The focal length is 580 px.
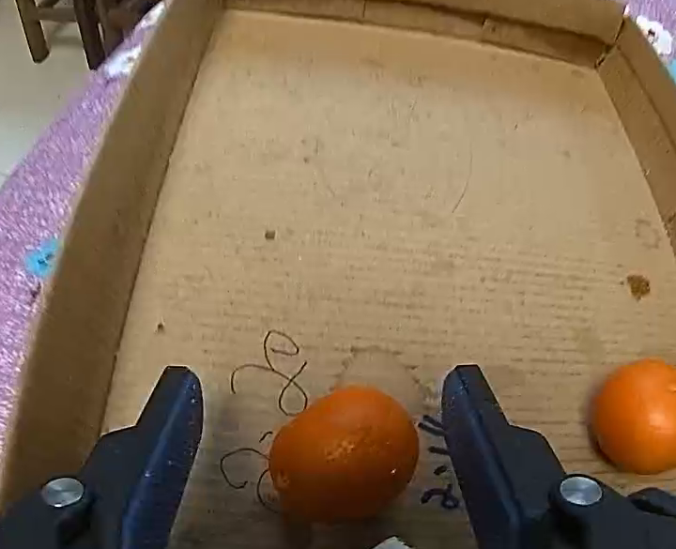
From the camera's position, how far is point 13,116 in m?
1.278

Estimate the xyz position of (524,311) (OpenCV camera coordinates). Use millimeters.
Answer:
(58, 12, 174)

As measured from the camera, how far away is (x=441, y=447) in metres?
0.146

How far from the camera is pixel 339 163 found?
7.84 inches

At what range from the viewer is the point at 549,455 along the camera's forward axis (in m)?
0.090

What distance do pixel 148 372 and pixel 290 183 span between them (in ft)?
0.259

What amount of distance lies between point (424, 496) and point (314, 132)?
13.1 cm

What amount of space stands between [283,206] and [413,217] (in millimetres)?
43

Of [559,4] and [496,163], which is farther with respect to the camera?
[559,4]

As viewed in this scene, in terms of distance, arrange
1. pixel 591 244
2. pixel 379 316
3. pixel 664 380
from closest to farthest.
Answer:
pixel 664 380
pixel 379 316
pixel 591 244

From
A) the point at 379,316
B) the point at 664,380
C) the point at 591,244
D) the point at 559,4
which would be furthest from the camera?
the point at 559,4

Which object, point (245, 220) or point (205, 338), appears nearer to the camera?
point (205, 338)

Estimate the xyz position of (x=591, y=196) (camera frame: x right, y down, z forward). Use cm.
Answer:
(9.8, -2.9, 20.8)

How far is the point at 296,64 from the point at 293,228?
8.8cm

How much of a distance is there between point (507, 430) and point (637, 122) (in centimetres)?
19.6

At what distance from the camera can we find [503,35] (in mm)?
254

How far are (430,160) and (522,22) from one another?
0.105 meters

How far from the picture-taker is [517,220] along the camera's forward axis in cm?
19.5

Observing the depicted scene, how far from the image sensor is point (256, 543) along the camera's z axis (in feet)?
0.420

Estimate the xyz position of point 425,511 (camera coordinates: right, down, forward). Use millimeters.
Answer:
(22, 60, 136)

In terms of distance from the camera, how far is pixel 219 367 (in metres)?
0.153

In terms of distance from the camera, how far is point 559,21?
24.4 centimetres
